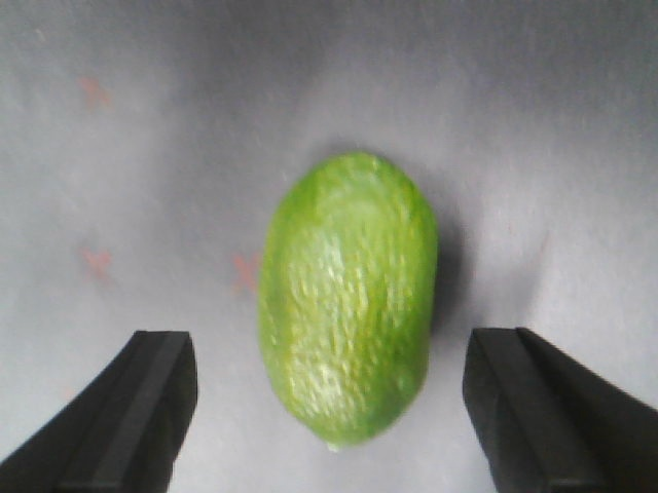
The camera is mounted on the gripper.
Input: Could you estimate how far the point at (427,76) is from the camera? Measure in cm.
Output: 17 cm
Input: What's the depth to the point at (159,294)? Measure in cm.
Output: 18 cm
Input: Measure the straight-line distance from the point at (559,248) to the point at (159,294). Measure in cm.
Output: 14 cm
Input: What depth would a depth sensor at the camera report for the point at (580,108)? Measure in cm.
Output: 16 cm
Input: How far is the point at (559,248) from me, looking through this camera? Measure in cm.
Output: 17 cm
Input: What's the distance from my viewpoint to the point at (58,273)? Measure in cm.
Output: 19 cm
